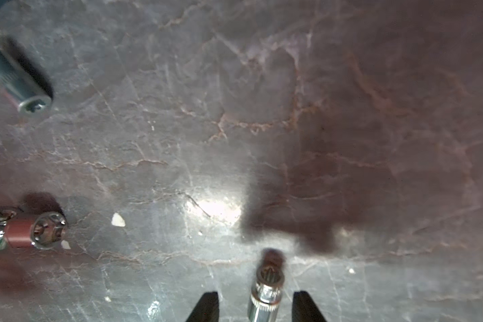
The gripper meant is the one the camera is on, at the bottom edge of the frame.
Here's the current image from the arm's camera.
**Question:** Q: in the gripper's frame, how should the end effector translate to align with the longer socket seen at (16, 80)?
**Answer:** left 104 mm and up 78 mm

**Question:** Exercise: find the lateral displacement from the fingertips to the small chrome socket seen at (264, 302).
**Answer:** right 5 mm

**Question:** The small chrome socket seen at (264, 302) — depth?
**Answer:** ~108 mm

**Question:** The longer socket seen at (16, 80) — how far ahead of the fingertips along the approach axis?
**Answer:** ~43 mm

